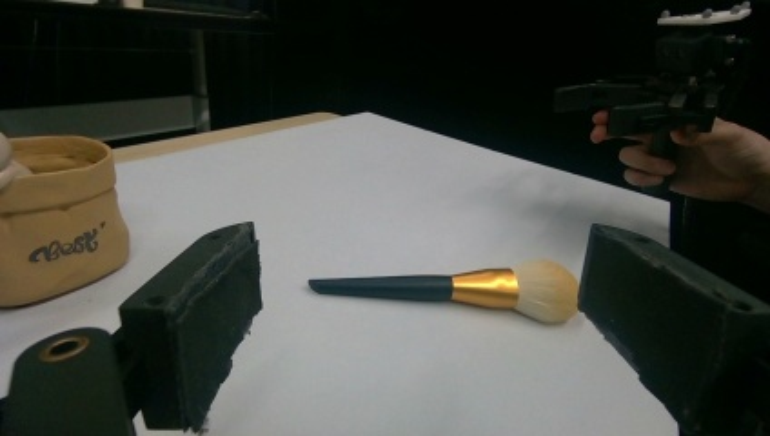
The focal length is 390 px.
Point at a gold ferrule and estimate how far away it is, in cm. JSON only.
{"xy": [485, 287], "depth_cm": 26.9}
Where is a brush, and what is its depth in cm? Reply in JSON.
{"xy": [531, 287], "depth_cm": 26.7}
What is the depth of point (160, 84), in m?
1.718
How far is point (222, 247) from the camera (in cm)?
7.8
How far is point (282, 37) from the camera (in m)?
1.513
